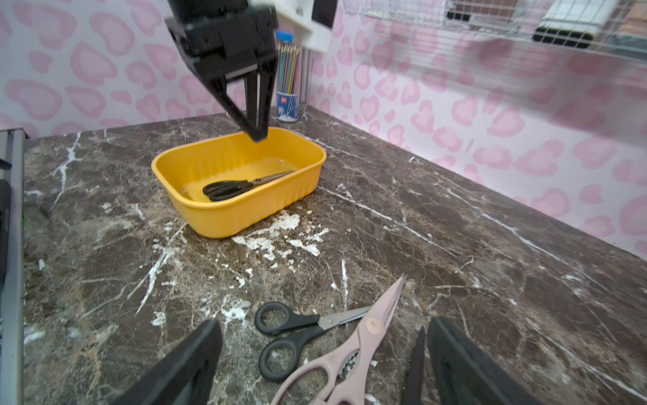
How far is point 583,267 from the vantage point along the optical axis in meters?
0.352

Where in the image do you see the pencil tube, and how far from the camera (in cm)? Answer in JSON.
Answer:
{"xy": [289, 80], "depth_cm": 61.6}

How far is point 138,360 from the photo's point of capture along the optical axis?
0.642 feet

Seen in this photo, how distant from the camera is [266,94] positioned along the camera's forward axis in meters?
0.203

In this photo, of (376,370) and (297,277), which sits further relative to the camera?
(297,277)

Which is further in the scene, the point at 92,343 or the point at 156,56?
the point at 156,56

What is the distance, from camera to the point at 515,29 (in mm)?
340

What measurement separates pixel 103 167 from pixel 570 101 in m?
0.850

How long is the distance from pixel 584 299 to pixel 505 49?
436 millimetres

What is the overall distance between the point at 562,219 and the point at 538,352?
1.221 feet

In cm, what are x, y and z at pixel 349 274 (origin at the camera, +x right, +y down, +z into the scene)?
(3.6, 8.5, 29.0)

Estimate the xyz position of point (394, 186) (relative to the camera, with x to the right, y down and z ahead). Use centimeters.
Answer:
(15.3, -3.2, 47.2)

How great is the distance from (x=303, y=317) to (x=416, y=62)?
61.7cm

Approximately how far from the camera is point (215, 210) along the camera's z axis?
10.59 inches

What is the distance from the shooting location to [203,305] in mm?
238

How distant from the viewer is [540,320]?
10.72 inches

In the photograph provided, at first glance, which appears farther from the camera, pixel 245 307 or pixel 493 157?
pixel 493 157

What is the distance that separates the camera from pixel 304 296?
259 mm
